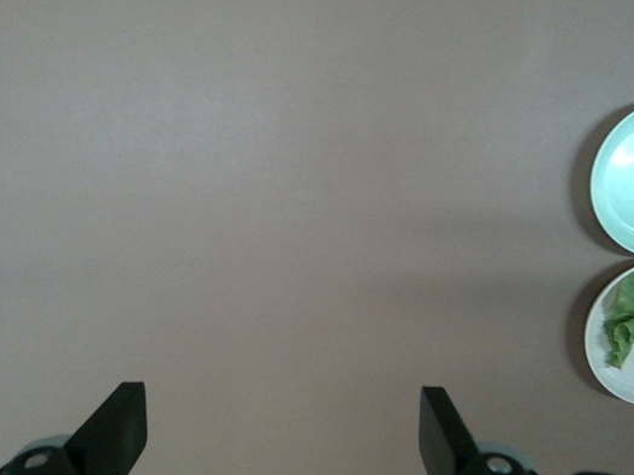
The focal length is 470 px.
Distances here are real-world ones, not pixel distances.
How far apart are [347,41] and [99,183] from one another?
0.369 metres

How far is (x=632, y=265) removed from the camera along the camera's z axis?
0.609 meters

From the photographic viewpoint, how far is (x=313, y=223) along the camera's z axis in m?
0.611

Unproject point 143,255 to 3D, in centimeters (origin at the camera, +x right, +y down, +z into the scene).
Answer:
(-23.2, 2.4, 62.2)

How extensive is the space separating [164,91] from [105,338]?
34.4 centimetres

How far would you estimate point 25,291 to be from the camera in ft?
2.078

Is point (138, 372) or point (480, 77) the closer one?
point (480, 77)

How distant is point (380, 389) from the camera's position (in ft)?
2.107

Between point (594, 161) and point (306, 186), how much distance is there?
357 mm

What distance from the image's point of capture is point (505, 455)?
0.108 metres

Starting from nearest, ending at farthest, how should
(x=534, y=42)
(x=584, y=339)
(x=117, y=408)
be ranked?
1. (x=117, y=408)
2. (x=534, y=42)
3. (x=584, y=339)

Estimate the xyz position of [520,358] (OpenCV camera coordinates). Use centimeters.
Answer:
(27.5, 16.4, 63.1)

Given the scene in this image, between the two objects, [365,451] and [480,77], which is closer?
[480,77]

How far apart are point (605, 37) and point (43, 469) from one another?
2.264 ft

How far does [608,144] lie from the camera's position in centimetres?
56.7

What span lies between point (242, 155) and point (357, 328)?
27.6 cm

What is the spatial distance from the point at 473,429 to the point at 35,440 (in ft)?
2.050

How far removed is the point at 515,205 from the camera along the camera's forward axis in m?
0.601

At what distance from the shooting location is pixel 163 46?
1.909 ft

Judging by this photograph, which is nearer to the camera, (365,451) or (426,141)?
(426,141)

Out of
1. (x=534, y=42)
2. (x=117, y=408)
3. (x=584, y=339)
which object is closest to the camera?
(x=117, y=408)

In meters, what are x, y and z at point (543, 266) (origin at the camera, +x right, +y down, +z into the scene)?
(0.297, 0.038, 0.612)

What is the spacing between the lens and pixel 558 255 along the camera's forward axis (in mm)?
610
